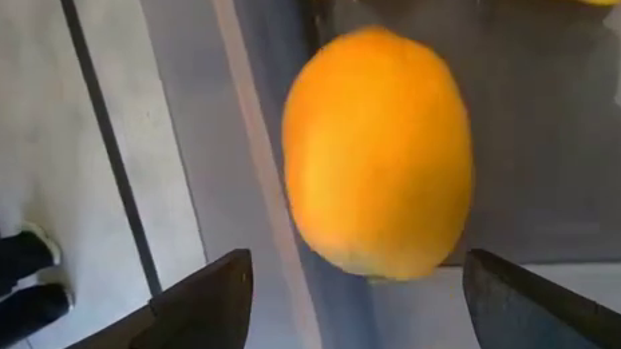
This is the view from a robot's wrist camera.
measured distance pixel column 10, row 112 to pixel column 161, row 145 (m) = 0.87
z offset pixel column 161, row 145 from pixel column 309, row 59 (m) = 1.22
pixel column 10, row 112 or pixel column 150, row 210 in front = pixel column 150, row 210
